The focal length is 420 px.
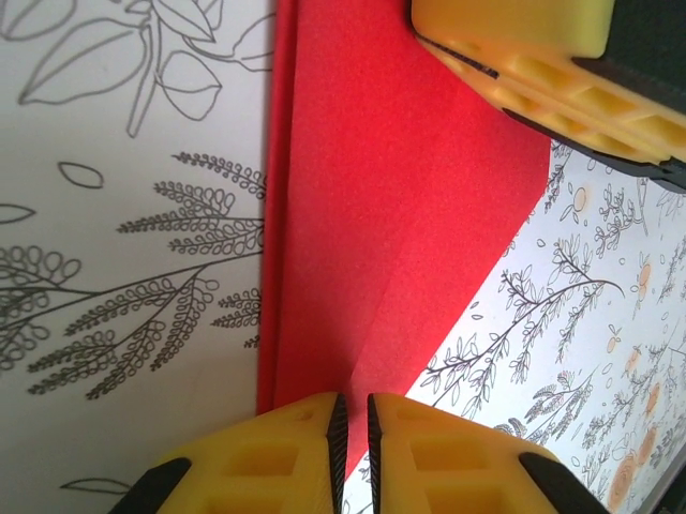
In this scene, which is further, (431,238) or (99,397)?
(431,238)

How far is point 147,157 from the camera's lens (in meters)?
0.06

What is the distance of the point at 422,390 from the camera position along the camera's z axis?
11.4cm

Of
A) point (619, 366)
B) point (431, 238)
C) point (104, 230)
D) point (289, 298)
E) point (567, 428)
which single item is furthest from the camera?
point (619, 366)

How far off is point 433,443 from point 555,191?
10.3 centimetres

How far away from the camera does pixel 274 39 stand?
70mm

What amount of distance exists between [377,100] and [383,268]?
0.04 metres

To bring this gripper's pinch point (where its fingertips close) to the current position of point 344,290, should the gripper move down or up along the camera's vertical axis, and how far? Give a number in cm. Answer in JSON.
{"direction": "up", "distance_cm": 2.7}

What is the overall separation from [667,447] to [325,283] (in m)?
0.36

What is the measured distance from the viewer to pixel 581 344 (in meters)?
0.18

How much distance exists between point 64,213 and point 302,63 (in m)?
0.04

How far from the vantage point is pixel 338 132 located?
81 mm

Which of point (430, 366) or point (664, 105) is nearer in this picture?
point (664, 105)

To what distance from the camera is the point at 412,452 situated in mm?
65

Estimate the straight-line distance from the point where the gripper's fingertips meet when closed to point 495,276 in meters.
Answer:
0.06

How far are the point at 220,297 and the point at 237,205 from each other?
16 millimetres

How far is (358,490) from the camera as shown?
0.346ft

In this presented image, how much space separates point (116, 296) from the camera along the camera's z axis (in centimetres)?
6.3

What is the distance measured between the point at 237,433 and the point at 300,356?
0.065 feet

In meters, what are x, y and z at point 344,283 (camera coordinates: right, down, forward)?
(0.000, 0.005, 0.090)

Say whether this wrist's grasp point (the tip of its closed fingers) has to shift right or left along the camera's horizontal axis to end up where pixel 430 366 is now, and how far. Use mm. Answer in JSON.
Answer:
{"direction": "right", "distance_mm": 21}

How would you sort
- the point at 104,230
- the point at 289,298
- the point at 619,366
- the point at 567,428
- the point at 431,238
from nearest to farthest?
the point at 104,230, the point at 289,298, the point at 431,238, the point at 567,428, the point at 619,366

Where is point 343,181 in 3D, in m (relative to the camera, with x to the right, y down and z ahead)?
(-0.001, -0.015, 0.084)

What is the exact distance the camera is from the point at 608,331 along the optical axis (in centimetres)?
19.3

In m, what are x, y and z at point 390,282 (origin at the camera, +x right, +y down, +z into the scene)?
(0.010, 0.006, 0.098)

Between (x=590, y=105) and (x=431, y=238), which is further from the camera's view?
(x=431, y=238)

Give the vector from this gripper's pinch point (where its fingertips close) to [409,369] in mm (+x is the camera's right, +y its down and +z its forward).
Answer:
(15, -5, 15)
